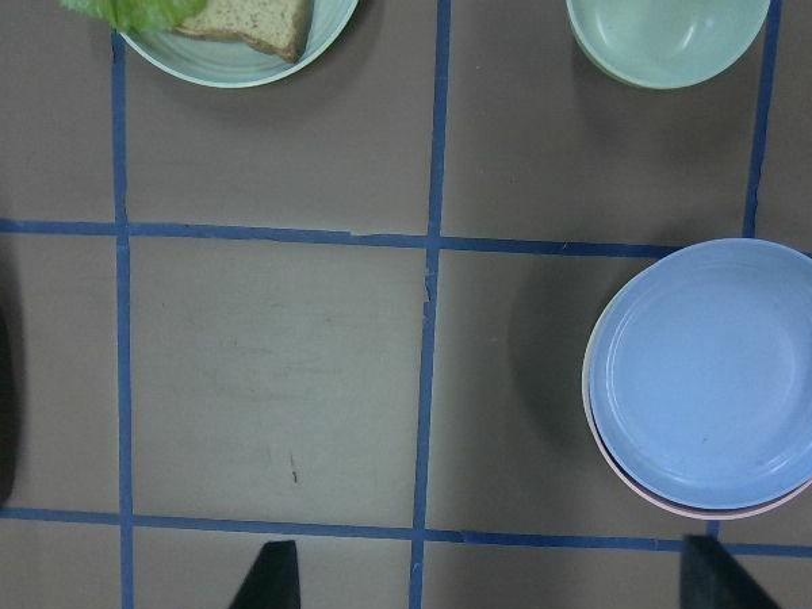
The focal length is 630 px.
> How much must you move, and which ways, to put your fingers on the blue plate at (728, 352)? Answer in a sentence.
Head 21.3cm to the right, 0.0cm up and 33.3cm forward.
